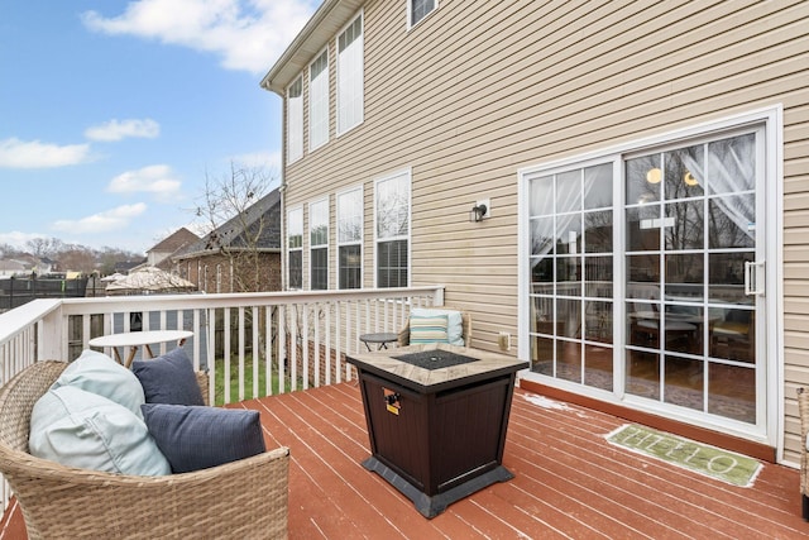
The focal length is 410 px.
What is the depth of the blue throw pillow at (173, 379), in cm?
200.0
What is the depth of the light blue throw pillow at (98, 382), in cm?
162.4
